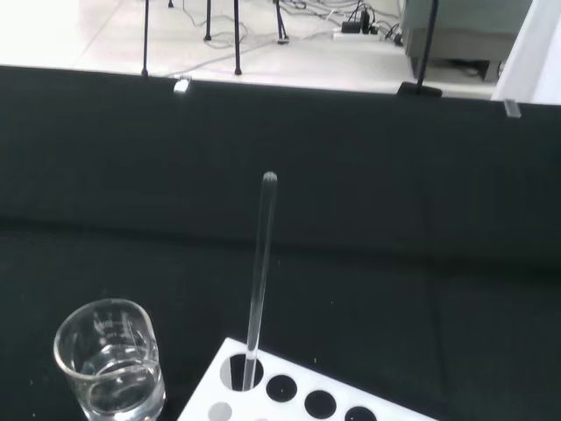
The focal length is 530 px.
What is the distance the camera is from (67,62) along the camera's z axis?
2.33 m

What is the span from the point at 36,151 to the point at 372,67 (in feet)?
6.43

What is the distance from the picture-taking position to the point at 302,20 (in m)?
2.75

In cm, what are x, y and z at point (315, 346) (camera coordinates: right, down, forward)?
(2.9, 12.5, 49.5)

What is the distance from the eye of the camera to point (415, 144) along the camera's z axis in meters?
0.73

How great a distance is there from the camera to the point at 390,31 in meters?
2.62

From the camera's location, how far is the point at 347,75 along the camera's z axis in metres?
2.36

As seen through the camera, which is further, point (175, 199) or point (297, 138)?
point (297, 138)

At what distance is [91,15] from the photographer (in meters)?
2.67

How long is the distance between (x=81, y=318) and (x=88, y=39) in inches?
93.75

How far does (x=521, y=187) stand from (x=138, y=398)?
0.51m

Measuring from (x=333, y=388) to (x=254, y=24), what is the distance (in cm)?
255.3

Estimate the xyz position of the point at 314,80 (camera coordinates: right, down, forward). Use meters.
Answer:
(0.135, -0.571, 2.330)

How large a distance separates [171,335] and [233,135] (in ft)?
1.05

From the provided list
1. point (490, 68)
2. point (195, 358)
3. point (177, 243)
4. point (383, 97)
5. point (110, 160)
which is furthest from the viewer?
point (490, 68)

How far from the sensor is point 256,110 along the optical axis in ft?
2.55

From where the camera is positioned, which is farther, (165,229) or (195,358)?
(165,229)

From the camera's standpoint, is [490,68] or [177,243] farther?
[490,68]

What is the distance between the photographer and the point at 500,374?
1.578 ft

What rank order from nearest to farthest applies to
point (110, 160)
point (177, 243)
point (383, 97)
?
point (177, 243), point (110, 160), point (383, 97)

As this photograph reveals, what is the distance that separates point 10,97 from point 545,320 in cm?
74.7

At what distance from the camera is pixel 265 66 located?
2.41 metres

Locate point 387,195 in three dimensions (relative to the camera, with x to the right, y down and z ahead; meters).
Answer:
(0.127, -0.020, 0.652)
